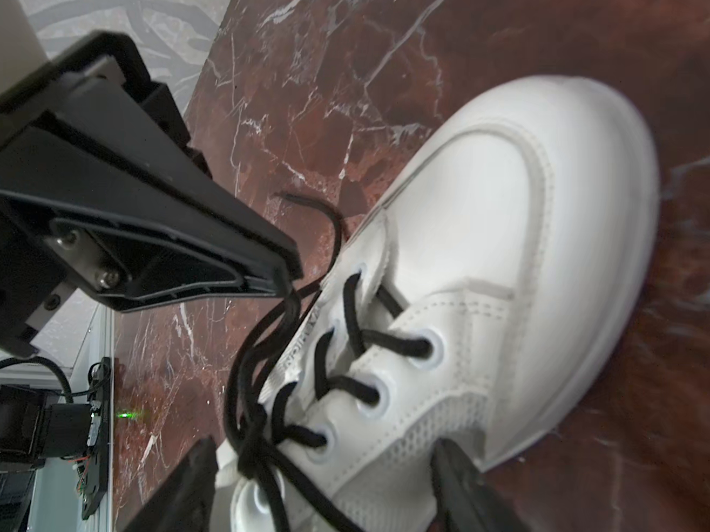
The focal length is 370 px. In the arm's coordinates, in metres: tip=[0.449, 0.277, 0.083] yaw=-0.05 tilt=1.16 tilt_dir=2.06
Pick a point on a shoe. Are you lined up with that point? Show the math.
Shoe: pixel (455, 335)
Where the gripper would land if it went straight down: (326, 455)
Offset right in the image ≈ 0.035 m
Offset up in the image ≈ 0.026 m
Image right, in the arm's axes = (cos(yaw), sin(yaw)) = (cos(-0.05), sin(-0.05)) = (0.999, -0.050)
Image up, in the arm's axes = (-sin(yaw), cos(yaw)) = (0.050, 0.999)
Move = offset right * image right + offset up * image up = 0.035 * (0.999, -0.050) + 0.026 * (0.050, 0.999) = (0.036, 0.024) m
Target = tip + move = (0.449, 0.277) + (0.036, 0.024) = (0.485, 0.301) m
Length of the move = sqrt(0.036^2 + 0.024^2) = 0.043 m
Lined up (within 0.02 m)? 0.043 >= 0.02, so no
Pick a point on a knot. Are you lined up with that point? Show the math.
Knot: pixel (254, 435)
Where the gripper would land if it went straight down: (326, 455)
Offset right in the image ≈ -0.017 m
Offset up in the image ≈ 0.005 m
Image right, in the arm's axes = (cos(yaw), sin(yaw)) = (cos(-0.05), sin(-0.05)) = (0.999, -0.050)
Image up, in the arm's axes = (-sin(yaw), cos(yaw)) = (0.050, 0.999)
Move = offset right * image right + offset up * image up = -0.017 * (0.999, -0.050) + 0.005 * (0.050, 0.999) = (-0.017, 0.006) m
Target = tip + move = (0.449, 0.277) + (-0.017, 0.006) = (0.432, 0.283) m
Length of the move = sqrt((-0.017)^2 + 0.006^2) = 0.018 m
Lined up (within 0.02 m)? 0.018 < 0.02, so yes
